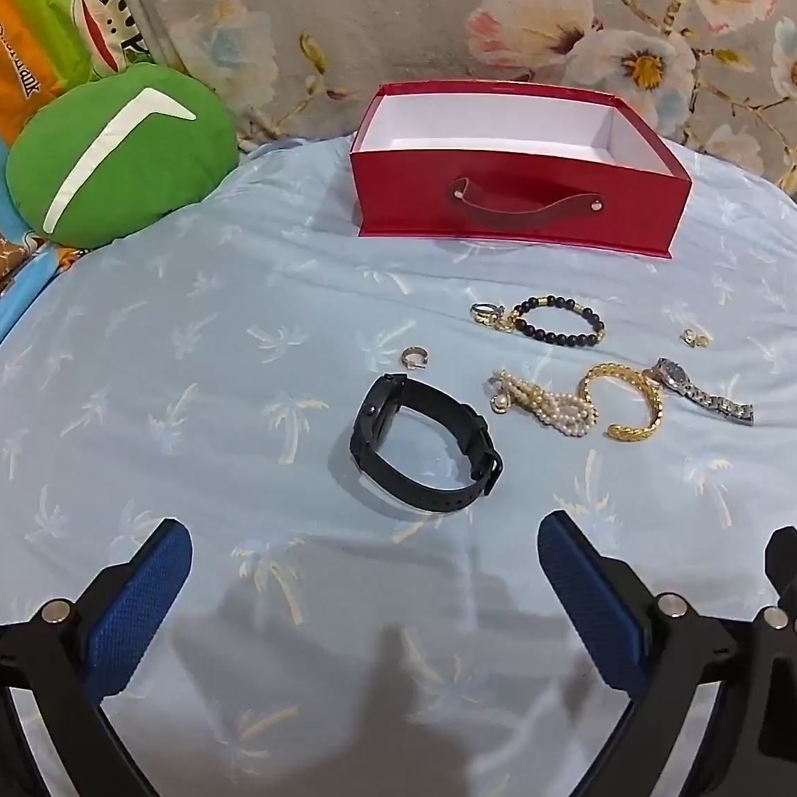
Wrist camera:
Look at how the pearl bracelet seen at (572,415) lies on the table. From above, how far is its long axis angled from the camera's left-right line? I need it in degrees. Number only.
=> 31
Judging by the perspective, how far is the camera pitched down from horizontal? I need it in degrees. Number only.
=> 50
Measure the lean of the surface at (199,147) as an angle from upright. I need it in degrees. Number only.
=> 15
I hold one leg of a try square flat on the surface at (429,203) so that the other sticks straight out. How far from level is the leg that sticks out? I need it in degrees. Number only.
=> 7
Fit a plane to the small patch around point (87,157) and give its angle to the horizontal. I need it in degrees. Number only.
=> 57
